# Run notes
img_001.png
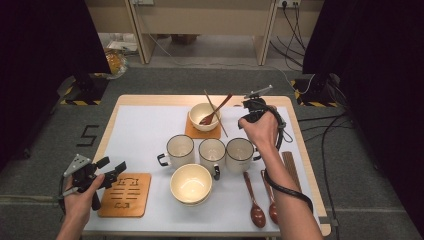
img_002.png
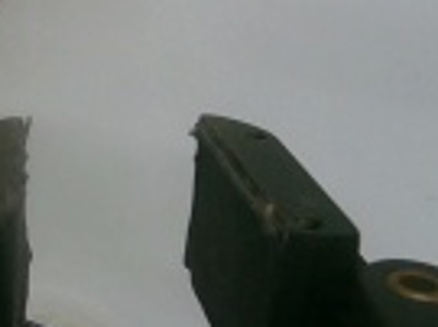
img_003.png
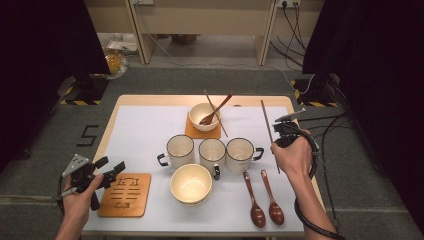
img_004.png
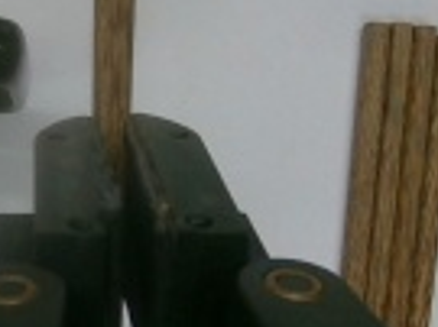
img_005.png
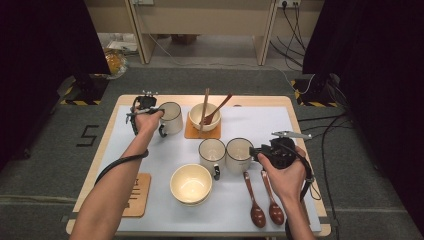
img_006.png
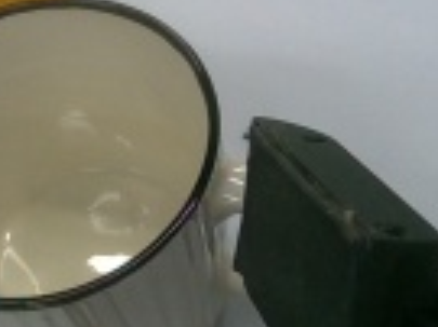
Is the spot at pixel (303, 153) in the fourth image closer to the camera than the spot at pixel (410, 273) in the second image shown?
no

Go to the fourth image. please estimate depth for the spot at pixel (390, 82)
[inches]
9.1 inches

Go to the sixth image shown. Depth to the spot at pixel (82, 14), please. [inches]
7.3 inches

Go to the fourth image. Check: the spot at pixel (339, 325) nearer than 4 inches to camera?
yes

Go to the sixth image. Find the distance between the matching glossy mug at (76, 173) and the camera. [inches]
9.9 inches

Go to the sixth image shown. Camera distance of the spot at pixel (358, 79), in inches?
11.1 inches

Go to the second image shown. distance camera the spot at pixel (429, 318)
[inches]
2.8 inches

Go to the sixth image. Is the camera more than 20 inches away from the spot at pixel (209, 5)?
no

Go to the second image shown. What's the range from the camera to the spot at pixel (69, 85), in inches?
9.5 inches

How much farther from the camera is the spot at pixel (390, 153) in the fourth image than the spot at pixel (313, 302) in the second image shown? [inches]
6.0 inches

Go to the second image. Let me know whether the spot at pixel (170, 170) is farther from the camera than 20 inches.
no

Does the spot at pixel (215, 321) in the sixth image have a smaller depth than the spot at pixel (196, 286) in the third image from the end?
no

